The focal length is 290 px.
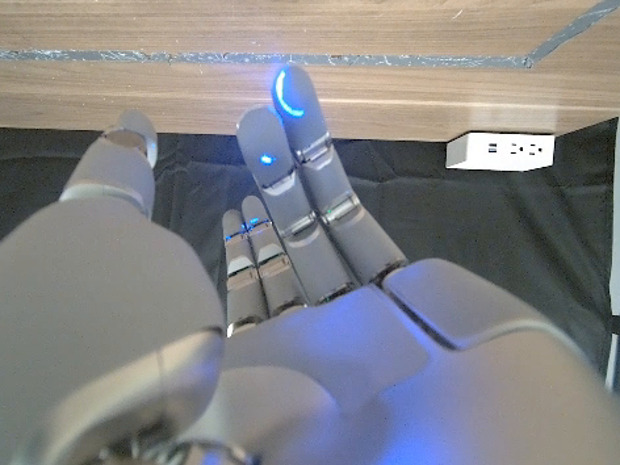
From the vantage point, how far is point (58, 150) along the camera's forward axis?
0.533m

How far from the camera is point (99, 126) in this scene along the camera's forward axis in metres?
0.505

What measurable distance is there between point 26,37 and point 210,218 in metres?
0.332

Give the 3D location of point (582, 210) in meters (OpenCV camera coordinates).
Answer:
(0.454, -0.032, 0.541)

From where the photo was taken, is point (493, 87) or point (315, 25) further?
point (493, 87)

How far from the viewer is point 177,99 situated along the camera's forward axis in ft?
1.266

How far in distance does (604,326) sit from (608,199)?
19.0 cm

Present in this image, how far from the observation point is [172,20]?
0.236 m

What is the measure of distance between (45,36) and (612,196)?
0.785 m

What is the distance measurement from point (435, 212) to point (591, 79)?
10.31 inches

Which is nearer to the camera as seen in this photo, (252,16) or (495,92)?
(252,16)

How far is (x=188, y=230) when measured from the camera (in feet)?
1.778

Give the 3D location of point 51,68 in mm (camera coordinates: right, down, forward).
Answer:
(-292, -170, 310)

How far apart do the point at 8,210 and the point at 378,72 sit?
70.9 centimetres

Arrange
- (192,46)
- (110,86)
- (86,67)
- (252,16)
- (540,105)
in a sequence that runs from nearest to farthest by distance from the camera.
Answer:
(252,16), (192,46), (86,67), (110,86), (540,105)

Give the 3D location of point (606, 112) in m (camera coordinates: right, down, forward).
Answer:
(0.378, -0.142, 0.422)

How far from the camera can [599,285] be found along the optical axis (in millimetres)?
529

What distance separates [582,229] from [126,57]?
708 millimetres

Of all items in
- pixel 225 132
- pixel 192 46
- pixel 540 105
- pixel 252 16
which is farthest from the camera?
pixel 225 132

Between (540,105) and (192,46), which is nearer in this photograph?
(192,46)

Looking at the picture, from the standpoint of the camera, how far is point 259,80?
1.111 feet

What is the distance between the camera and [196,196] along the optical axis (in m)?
0.545

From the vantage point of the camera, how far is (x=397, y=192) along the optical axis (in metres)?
0.565
